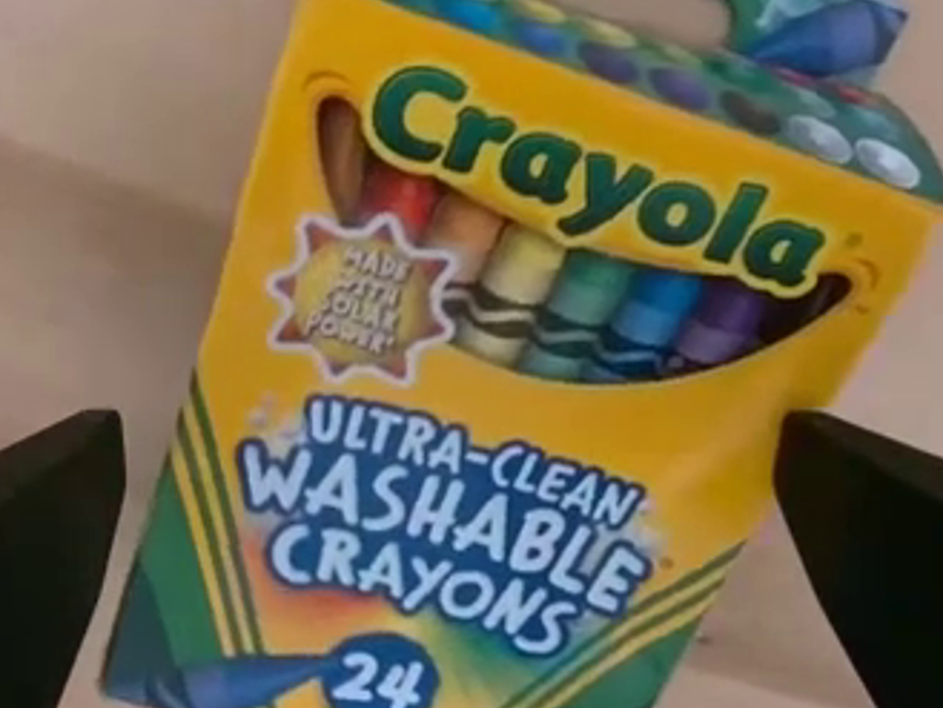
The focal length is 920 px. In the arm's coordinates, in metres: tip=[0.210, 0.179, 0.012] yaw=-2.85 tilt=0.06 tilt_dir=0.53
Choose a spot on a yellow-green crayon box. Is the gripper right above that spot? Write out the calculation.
Yellow-green crayon box: pixel (540, 311)
Where the gripper would land: (482, 439)
Offset right in the picture ≈ 0.005 m
Offset up in the picture ≈ 0.018 m
Picture right, in the arm's axes = (cos(yaw), sin(yaw)) = (cos(-2.85), sin(-2.85)) = (-0.958, -0.287)
Picture up, in the arm's axes = (-sin(yaw), cos(yaw)) = (0.287, -0.958)
Move = offset right × picture right + offset up × picture up = 0.005 × (-0.958, -0.287) + 0.018 × (0.287, -0.958) = (0.000, -0.019) m
Target = tip + move = (0.210, 0.179) + (0.000, -0.019) = (0.210, 0.160) m
Distance to move = √(0.000² + (-0.019)²) = 0.019 m
Lined up (within 0.02 m)? 0.019 < 0.02, so yes
